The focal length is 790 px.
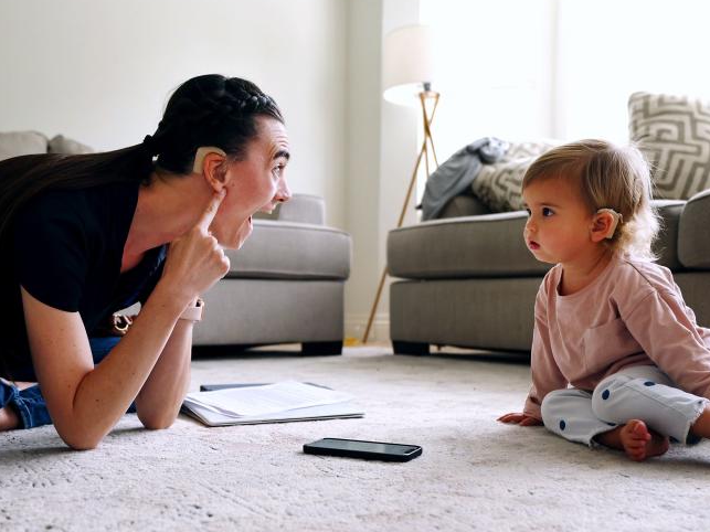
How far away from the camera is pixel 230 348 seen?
10.5 ft

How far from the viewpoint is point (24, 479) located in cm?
92

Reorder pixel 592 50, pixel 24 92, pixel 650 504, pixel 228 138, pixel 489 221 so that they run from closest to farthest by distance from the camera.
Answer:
pixel 650 504 < pixel 228 138 < pixel 489 221 < pixel 24 92 < pixel 592 50

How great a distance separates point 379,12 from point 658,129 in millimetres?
1718

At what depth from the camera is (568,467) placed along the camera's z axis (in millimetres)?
1050

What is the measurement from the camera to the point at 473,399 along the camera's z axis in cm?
173

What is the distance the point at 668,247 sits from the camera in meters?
2.12

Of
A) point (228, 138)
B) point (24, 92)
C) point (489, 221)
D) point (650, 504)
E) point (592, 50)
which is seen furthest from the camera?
point (592, 50)

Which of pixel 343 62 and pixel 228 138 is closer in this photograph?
pixel 228 138

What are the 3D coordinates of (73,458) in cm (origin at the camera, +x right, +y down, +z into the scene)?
(-38, 26, 105)

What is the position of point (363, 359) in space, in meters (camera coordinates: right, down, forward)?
(0.03, 0.33, 2.79)

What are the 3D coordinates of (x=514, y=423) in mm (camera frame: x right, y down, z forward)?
(280, 278, 1406)

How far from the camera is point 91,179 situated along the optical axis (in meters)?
1.02

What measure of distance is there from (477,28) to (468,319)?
2010 millimetres

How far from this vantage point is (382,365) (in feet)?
8.26

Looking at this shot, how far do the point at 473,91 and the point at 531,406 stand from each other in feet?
8.02

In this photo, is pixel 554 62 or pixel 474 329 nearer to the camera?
pixel 474 329

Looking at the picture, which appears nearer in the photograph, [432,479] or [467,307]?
[432,479]

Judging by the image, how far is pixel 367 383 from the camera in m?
2.02

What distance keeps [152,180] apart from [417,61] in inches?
99.5

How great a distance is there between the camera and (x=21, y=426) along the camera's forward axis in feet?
4.21

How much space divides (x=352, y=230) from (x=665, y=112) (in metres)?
1.75

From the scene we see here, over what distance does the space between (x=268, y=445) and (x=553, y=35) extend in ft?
11.7
